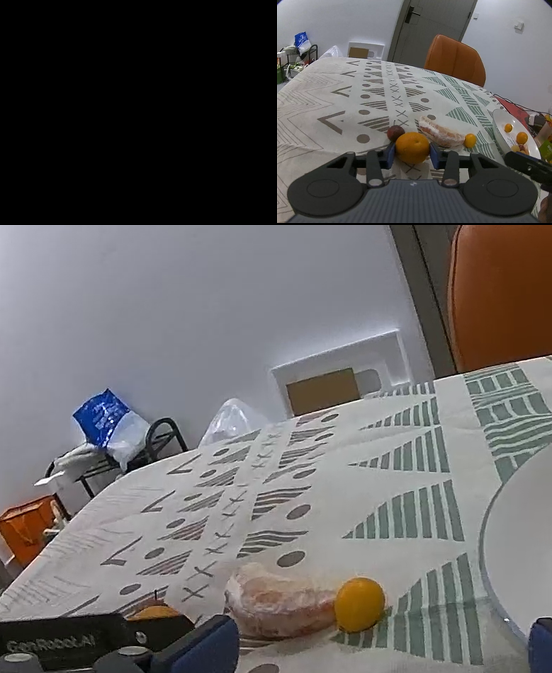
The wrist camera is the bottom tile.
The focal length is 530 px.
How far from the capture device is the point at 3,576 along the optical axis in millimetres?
2518

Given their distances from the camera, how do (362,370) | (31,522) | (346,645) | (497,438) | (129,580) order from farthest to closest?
(31,522) → (362,370) → (129,580) → (497,438) → (346,645)

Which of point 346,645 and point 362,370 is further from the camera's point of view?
point 362,370

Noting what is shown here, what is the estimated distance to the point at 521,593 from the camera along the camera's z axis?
172 millimetres

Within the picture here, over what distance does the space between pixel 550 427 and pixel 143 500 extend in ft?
1.262

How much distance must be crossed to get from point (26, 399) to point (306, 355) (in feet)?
4.215

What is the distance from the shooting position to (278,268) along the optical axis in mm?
1638

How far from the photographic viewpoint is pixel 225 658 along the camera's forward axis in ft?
0.392

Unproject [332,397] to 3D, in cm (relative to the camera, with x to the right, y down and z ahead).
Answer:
(18.2, -16.7, 172.0)

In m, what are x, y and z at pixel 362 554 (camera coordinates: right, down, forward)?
(0.047, 0.058, 0.283)

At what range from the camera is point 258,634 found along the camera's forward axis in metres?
0.258

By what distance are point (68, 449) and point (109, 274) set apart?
78.6 cm

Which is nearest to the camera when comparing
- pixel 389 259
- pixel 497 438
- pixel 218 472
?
pixel 497 438

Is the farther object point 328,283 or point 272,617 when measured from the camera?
point 328,283

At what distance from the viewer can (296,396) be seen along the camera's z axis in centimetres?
175.2

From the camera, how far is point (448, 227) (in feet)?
4.676

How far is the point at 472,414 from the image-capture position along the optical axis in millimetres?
382

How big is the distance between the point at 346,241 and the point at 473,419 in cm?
132.0

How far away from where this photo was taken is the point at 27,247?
1.846 metres

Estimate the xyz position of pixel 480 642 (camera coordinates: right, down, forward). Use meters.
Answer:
(0.081, 0.078, 0.191)

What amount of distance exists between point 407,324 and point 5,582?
2.359m

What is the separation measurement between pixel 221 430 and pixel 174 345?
15.31 inches

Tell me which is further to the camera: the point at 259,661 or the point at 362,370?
the point at 362,370
